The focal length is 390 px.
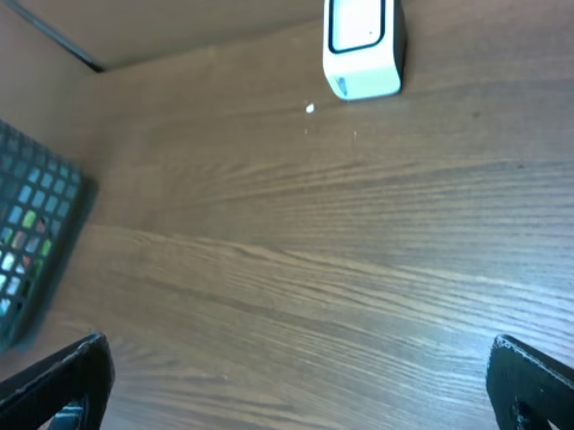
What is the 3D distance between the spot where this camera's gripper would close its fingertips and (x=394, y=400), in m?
0.311

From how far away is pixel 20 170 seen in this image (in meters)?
0.629

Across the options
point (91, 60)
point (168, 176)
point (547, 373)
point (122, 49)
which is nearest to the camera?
point (547, 373)

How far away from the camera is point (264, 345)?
1.470 feet

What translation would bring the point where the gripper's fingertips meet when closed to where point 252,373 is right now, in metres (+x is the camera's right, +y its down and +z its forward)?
(-0.041, 0.146, 0.348)

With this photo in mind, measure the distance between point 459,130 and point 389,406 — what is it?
11.61 inches

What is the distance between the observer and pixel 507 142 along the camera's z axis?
1.277 feet

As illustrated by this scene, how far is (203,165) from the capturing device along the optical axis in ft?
2.051

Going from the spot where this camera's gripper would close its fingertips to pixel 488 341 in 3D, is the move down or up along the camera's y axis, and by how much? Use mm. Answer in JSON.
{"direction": "down", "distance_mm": 77}

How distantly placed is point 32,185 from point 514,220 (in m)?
0.699

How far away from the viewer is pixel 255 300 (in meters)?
0.478

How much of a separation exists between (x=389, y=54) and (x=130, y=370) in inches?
20.88

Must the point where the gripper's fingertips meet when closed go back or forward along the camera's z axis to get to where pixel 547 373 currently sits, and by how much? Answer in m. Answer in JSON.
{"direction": "back", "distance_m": 0.024}

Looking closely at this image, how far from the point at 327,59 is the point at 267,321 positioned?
328 millimetres

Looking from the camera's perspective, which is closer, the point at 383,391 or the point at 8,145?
the point at 383,391

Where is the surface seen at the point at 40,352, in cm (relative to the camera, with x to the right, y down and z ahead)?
(-41.7, 23.4, 66.3)

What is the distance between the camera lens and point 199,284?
0.536 metres

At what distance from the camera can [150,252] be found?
613mm

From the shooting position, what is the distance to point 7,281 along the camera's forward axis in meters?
0.632

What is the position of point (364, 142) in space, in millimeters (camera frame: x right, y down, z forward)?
(97, -90, 481)

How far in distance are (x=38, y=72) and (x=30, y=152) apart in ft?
1.520

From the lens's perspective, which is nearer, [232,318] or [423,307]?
[423,307]

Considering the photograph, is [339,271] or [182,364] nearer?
[339,271]

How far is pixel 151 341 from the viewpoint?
21.35 inches

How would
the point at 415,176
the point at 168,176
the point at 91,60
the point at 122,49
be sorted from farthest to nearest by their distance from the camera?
the point at 91,60, the point at 122,49, the point at 168,176, the point at 415,176

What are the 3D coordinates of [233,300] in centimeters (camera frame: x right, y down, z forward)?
(-6.7, 10.8, 49.5)

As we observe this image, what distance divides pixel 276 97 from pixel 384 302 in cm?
35.7
